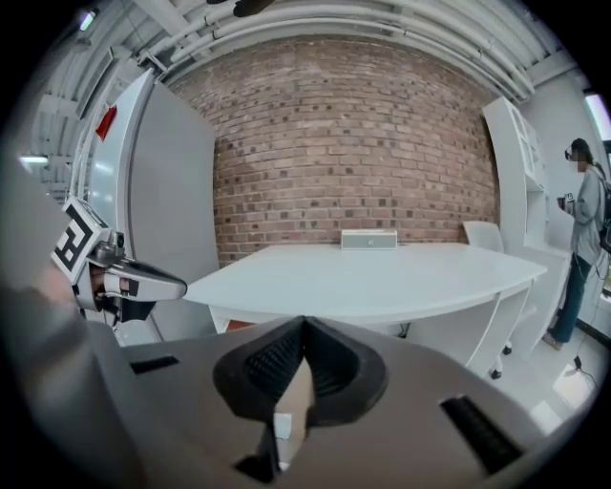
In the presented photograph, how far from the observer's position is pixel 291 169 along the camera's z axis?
0.744 meters

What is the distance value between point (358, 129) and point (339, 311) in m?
0.933

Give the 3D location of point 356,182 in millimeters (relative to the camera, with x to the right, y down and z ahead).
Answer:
(265, -350, 732)

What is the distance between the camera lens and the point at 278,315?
8.43 inches

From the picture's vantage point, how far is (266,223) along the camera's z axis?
0.809 metres

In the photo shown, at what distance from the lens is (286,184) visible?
0.761 m

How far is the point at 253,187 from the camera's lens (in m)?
0.777

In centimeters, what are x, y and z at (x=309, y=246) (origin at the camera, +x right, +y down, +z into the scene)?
(0.8, 0.0, 72.7)

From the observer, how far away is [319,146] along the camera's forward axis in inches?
27.91

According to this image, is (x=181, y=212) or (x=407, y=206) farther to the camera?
(x=407, y=206)

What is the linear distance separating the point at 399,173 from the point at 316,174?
0.483 meters

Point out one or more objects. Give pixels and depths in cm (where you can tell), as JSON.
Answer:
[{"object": "tall grey cabinet", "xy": [177, 191], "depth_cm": 47.6}, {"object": "white box", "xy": [368, 239], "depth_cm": 59.3}, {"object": "person", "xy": [583, 244]}, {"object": "brick wall", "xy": [353, 143], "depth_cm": 69.1}]

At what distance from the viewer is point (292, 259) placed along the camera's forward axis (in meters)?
0.515

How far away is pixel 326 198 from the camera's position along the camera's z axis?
760 millimetres

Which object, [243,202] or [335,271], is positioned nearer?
[335,271]

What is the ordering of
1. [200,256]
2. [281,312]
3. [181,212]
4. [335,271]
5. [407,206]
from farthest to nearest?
[407,206] > [200,256] > [181,212] > [335,271] > [281,312]

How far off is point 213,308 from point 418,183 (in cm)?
111.1

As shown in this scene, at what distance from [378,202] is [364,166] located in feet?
0.714
